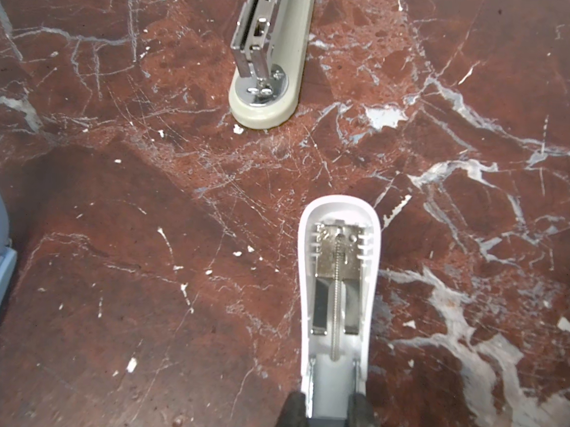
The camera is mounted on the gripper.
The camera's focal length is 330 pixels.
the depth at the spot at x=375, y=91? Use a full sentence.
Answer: The range from the camera to the spot at x=375, y=91 is 178 millimeters.
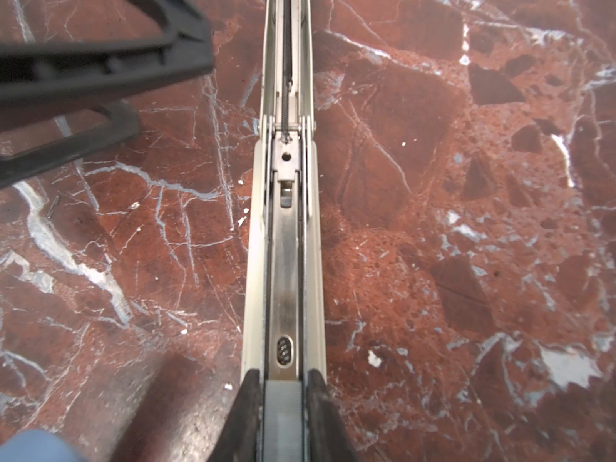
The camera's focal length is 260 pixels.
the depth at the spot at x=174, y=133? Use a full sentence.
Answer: The range from the camera to the spot at x=174, y=133 is 142 millimeters.
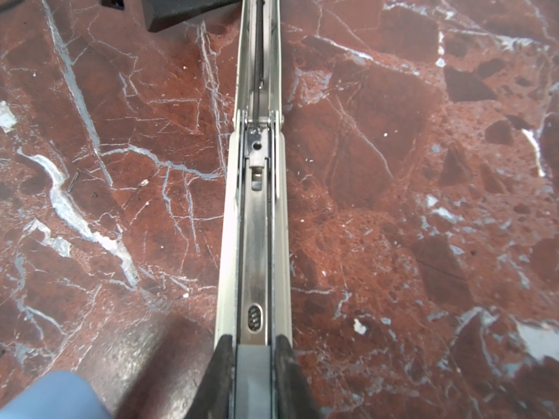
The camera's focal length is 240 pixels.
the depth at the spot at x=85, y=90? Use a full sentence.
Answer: The range from the camera to the spot at x=85, y=90 is 154 millimeters.
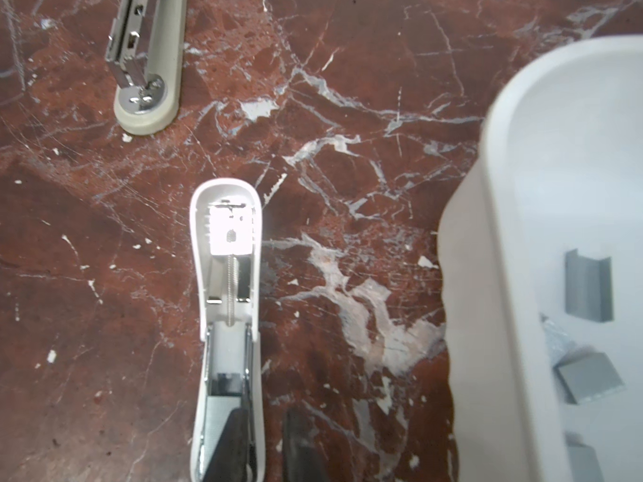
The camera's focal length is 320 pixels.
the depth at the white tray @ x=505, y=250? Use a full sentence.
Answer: The range from the camera to the white tray @ x=505, y=250 is 89 millimeters.
